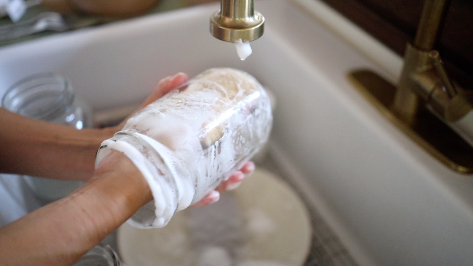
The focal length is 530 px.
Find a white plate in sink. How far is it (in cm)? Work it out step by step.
Position in the image: (229, 230)
Edge pixels: (118, 250), (308, 216)
Apparent span = sqrt((308 - 118)^2 + (250 - 216)^2) = 193 px
Real span ≈ 26.1 cm
Depth = focal length * real span / apparent span = 530 * 26.1 / 193 = 71.7 cm
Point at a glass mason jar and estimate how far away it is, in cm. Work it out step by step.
Position in the image: (194, 139)
Edge pixels: (128, 220), (259, 84)
Apparent span = sqrt((259 - 128)^2 + (220 - 84)^2) = 189 px
Real span ≈ 17.8 cm
Depth = focal length * real span / apparent span = 530 * 17.8 / 189 = 49.9 cm
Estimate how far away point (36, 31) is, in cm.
82.8
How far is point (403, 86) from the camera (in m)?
0.657
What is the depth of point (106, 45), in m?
0.819
